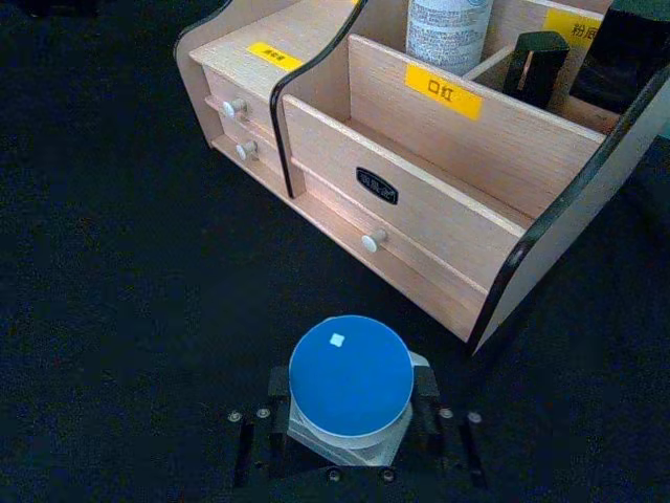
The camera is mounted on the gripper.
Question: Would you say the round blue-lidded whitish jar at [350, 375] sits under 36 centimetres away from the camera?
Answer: yes

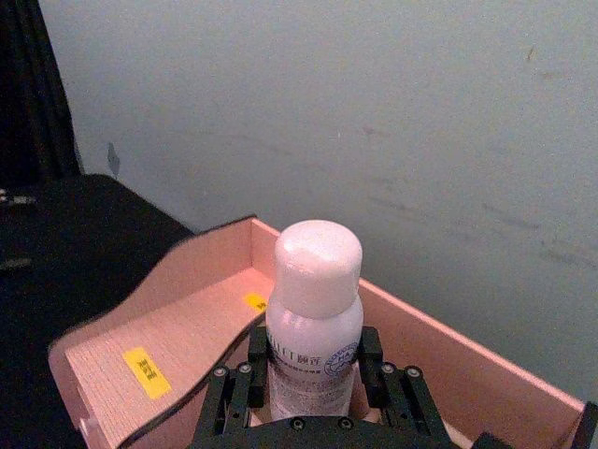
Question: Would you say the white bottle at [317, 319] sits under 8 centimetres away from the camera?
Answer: no

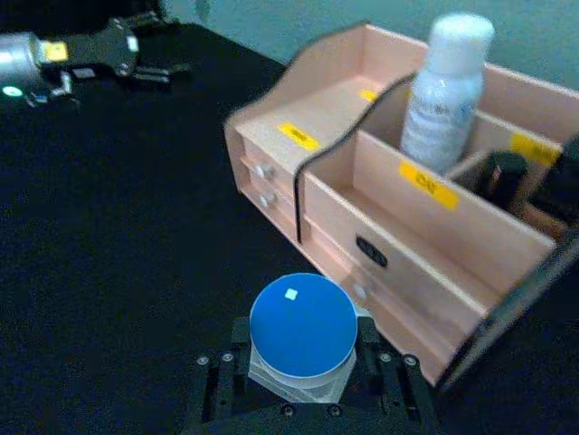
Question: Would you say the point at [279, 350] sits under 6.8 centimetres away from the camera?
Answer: no

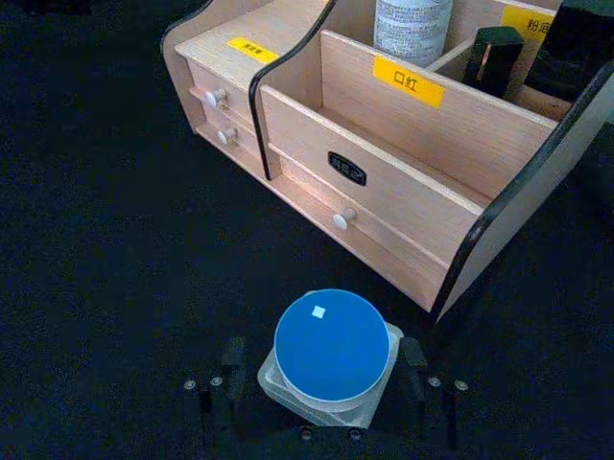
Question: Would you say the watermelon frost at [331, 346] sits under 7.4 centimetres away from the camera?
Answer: no

